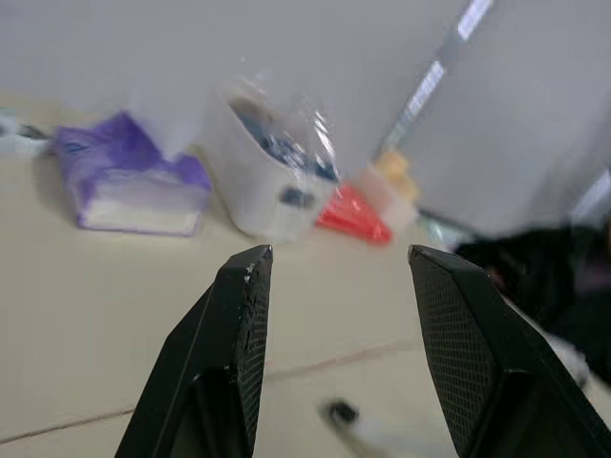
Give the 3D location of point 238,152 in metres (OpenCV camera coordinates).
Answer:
(-0.073, -0.086, 0.414)

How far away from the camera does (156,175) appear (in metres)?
0.318

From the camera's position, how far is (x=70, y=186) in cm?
31.0

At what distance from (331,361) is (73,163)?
27.3cm

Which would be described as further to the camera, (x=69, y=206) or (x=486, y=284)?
(x=69, y=206)

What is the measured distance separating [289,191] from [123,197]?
161 millimetres

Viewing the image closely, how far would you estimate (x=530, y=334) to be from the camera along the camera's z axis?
0.211ft

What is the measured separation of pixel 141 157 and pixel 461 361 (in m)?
0.313

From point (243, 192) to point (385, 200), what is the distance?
1.172ft

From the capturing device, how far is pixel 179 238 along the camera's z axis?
389 mm

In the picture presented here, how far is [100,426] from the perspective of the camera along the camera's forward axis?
20.3 centimetres

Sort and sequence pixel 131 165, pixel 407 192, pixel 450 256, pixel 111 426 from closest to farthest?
pixel 450 256 < pixel 111 426 < pixel 131 165 < pixel 407 192

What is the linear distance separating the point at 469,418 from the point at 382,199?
647 millimetres

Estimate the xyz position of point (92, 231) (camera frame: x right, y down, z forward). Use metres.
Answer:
(-0.185, 0.000, 0.327)

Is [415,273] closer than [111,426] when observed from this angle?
Yes

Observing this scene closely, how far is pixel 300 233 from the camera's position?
0.451 metres

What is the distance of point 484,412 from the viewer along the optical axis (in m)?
0.063

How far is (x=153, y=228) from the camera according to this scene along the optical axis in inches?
13.87

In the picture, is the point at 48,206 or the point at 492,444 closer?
the point at 492,444

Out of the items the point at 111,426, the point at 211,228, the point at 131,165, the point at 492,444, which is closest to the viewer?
the point at 492,444

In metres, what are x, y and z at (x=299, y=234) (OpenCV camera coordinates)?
(-0.007, 0.004, 0.452)

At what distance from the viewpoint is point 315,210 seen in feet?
1.436

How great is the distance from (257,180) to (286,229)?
0.071 meters
